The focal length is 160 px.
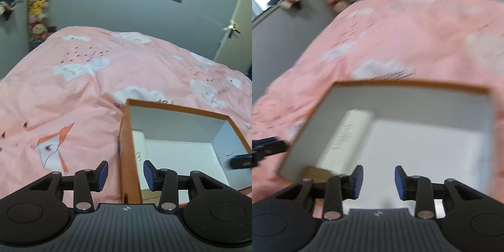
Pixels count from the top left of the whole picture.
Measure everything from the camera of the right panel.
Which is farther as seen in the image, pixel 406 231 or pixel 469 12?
pixel 469 12

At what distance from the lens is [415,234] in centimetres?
4.5

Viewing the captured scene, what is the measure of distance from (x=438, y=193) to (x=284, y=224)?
8.1 centimetres

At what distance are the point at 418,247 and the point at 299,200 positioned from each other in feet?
0.180

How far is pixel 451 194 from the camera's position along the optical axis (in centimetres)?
7.0

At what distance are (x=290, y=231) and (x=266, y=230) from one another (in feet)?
0.033

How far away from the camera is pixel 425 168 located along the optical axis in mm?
251

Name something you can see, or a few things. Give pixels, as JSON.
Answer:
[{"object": "flat white packet", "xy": [348, 135]}]

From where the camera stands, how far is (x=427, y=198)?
68 mm

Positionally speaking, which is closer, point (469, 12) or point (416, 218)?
point (416, 218)

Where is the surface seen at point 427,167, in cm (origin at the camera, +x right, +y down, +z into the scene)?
(8.3, 6.8, 25.1)

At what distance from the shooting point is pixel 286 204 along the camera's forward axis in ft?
0.184

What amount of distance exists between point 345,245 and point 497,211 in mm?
64

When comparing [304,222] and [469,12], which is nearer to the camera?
[304,222]

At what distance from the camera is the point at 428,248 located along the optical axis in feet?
0.122

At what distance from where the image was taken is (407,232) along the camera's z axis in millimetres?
46

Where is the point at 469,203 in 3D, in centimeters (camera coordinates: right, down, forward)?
(4.2, 3.5, 5.8)

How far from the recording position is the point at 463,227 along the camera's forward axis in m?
0.044
